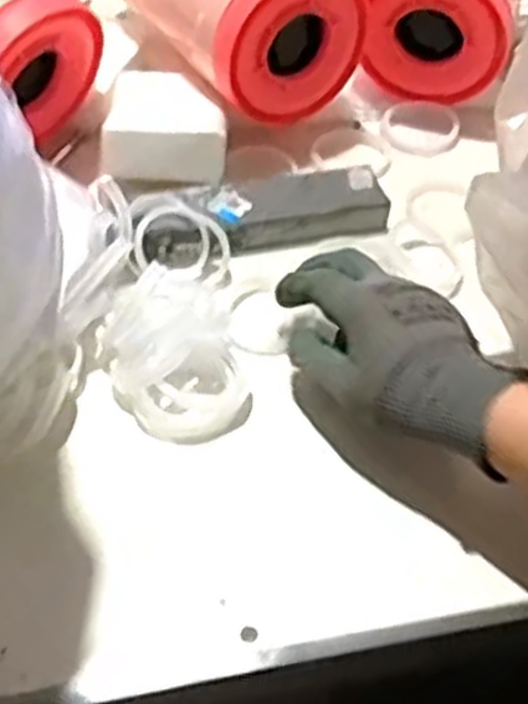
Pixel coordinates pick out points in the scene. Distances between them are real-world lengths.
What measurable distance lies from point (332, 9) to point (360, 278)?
26.3 cm

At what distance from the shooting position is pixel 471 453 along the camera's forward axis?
511 mm

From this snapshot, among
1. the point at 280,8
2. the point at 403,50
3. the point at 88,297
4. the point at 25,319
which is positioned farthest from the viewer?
the point at 403,50

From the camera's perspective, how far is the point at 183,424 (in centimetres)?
59.3

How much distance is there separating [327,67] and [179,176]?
0.511ft

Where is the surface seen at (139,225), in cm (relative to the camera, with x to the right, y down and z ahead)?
(-8.6, -8.9, 66.2)

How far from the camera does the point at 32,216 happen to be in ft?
1.759

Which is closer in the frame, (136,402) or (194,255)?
(136,402)

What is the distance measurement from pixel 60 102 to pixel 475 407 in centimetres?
41.4

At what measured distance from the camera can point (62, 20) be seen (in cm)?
68.0

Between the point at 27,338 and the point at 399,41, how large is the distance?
44.4 centimetres

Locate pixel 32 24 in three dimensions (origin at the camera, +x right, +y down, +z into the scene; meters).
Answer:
(-0.165, -0.235, 0.672)

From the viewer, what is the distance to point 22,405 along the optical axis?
1.891ft

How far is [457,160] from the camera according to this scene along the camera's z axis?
812 millimetres

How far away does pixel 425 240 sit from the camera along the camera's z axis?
72.4cm

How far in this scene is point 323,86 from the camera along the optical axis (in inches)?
29.50

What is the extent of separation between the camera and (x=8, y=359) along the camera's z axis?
0.550m

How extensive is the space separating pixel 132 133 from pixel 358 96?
24.4 centimetres

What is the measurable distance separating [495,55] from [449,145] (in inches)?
3.48

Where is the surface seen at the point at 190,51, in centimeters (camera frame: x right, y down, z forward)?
(-5.9, -24.3, 75.1)

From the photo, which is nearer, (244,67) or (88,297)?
(88,297)

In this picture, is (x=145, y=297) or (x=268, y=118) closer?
(x=145, y=297)

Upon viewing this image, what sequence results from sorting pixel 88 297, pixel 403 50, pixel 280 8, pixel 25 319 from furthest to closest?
pixel 403 50, pixel 280 8, pixel 88 297, pixel 25 319
